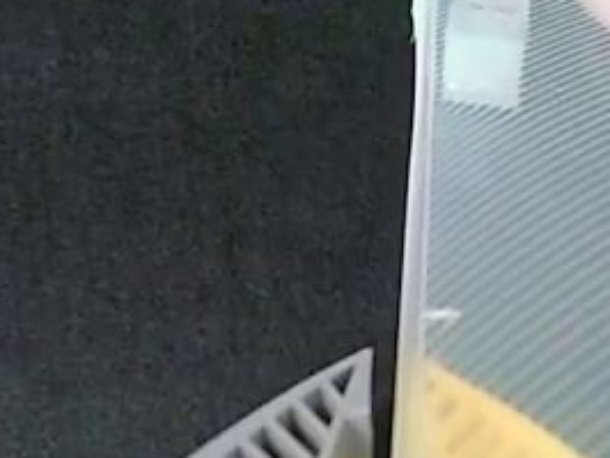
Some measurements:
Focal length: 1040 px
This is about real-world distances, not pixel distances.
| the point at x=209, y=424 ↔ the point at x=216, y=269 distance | 4.1 centimetres |
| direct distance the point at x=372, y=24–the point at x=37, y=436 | 13.4 centimetres |
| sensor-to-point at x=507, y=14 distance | 21.5 centimetres |
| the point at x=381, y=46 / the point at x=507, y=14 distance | 3.4 centimetres |
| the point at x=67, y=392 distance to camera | 27.1 centimetres |
